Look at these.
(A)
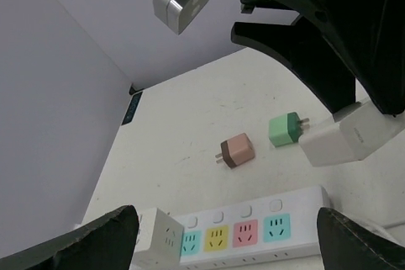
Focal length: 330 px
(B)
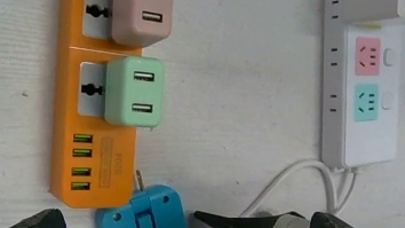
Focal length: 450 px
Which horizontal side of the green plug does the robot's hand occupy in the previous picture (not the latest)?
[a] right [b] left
[b] left
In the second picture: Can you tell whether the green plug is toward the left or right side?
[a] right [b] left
[b] left
